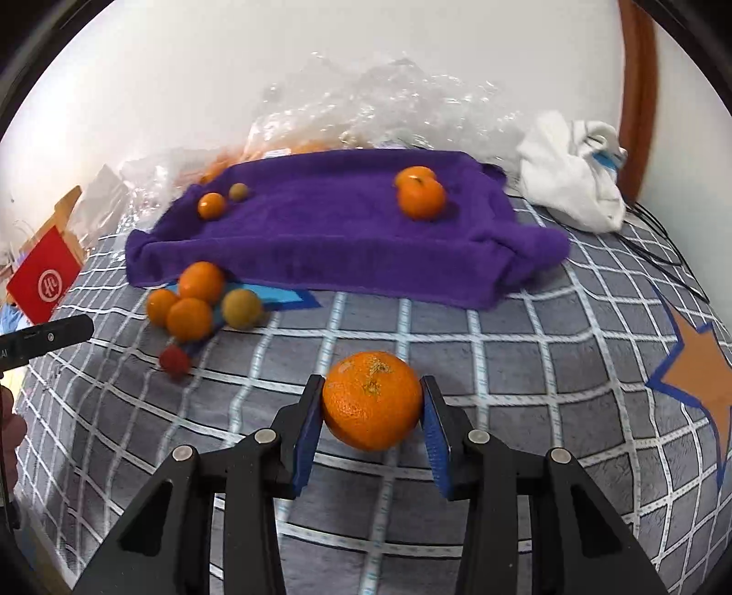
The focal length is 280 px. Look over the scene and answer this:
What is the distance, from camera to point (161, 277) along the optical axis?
0.22 meters

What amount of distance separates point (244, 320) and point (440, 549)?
0.549 ft

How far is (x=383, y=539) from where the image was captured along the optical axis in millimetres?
88

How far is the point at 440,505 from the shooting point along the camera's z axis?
3.83 inches

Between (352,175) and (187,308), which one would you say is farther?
(352,175)

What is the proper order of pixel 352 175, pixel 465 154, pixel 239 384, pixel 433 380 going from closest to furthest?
pixel 433 380 < pixel 239 384 < pixel 465 154 < pixel 352 175

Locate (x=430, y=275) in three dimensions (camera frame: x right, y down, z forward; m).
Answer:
(0.036, -0.022, 0.170)

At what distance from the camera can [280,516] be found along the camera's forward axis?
0.10 m

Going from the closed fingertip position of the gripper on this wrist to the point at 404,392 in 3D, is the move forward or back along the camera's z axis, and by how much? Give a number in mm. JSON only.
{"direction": "back", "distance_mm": 29}

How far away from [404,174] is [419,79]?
0.782 ft

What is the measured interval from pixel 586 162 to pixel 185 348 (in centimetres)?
38.9

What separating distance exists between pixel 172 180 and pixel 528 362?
511 mm

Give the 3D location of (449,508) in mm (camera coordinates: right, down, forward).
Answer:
(33, 84, 96)

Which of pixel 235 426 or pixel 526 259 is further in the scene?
pixel 526 259

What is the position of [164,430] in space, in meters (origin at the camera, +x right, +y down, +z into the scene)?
(-0.126, 0.072, 0.126)

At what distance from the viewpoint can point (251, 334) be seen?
17.4 cm

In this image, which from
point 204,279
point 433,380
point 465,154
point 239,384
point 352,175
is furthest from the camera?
point 352,175

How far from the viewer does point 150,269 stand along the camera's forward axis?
0.21 m

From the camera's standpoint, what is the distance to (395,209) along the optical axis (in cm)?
25.3

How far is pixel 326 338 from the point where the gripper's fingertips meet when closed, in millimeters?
52

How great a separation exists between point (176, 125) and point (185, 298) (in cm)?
53.9

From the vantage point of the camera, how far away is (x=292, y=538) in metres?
0.09

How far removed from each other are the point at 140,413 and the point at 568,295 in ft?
1.00

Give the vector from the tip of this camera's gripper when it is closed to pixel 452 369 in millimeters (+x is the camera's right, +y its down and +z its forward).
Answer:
(42, -6, 14)

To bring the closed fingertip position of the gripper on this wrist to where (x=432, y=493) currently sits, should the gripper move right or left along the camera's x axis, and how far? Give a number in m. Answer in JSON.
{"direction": "right", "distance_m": 0.025}

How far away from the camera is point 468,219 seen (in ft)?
0.69

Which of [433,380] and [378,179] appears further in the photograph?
[378,179]
